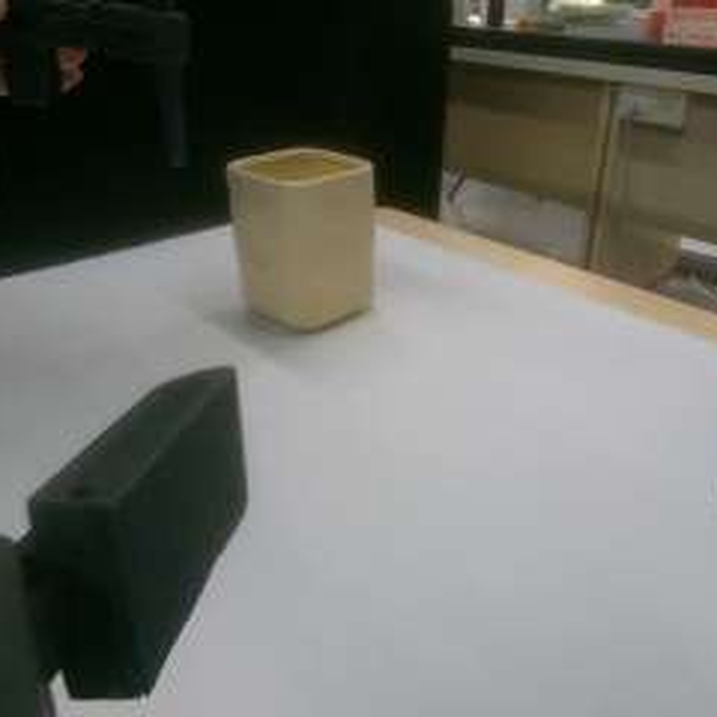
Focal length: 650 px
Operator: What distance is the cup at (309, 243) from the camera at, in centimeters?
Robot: 42.1 centimeters.
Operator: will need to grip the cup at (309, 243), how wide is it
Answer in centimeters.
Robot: 9.6 centimeters.
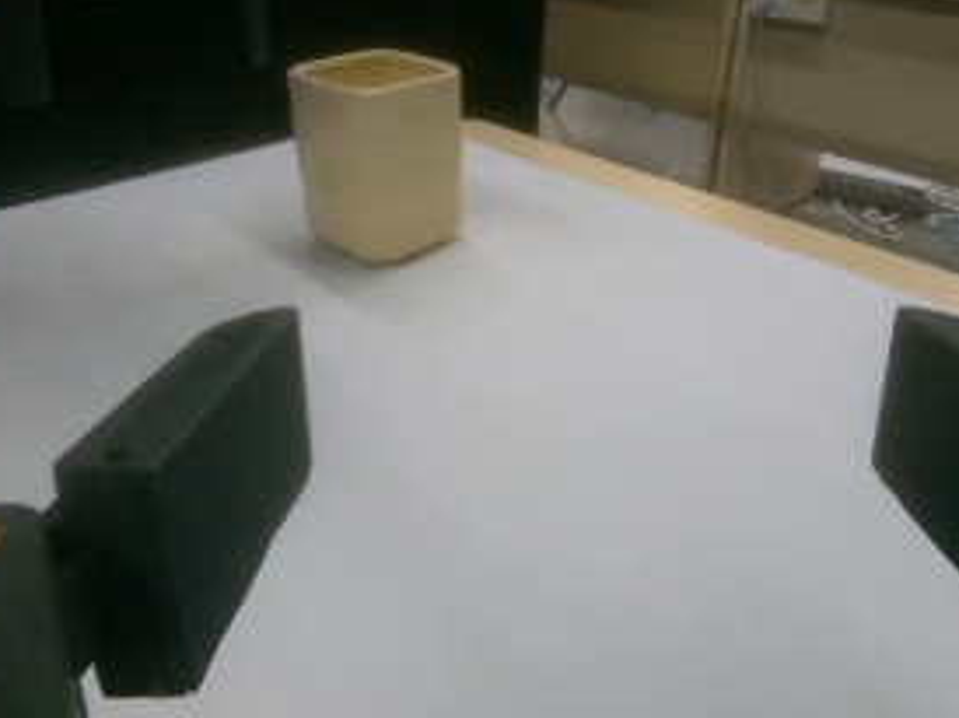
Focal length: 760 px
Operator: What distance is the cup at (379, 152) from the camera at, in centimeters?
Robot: 41.7 centimeters.
